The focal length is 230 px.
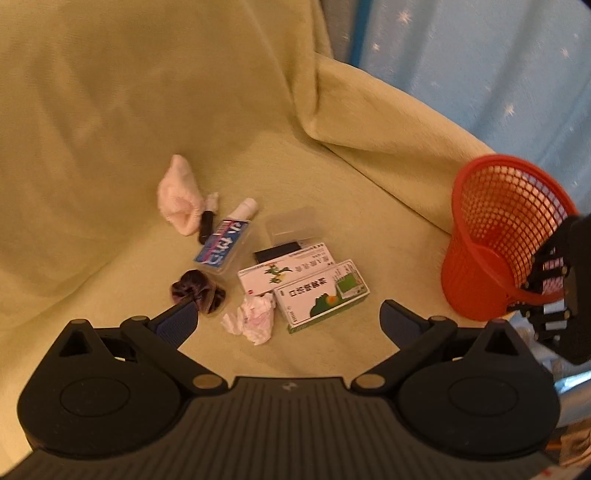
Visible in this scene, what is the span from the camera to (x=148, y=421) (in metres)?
0.037

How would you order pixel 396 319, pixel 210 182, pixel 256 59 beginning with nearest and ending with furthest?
1. pixel 396 319
2. pixel 256 59
3. pixel 210 182

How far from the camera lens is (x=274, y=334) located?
1.017ft

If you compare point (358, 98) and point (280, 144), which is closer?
point (358, 98)

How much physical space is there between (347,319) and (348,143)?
0.924ft

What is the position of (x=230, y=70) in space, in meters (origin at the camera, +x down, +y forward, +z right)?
(-0.233, 0.266, -0.089)

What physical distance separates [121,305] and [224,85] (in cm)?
35.1

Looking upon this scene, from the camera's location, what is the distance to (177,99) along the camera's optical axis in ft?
0.786

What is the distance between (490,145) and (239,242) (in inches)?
18.64

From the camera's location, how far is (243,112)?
1.129 feet

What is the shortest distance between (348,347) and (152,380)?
307mm

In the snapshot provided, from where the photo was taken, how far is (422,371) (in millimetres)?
57

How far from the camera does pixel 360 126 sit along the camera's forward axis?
35.0cm

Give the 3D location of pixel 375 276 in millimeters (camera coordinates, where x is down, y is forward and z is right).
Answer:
(57, 358, 123)

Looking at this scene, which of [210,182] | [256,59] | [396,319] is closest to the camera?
[396,319]

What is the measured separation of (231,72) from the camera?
270 millimetres

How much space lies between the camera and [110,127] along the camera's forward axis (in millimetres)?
192

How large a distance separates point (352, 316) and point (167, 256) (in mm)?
288

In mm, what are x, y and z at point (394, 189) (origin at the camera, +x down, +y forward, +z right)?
(-90, 399, 175)

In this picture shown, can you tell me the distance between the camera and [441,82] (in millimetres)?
302

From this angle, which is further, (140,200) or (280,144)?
(280,144)

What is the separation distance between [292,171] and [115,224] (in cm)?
30.6

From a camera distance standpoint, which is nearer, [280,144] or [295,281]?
[295,281]
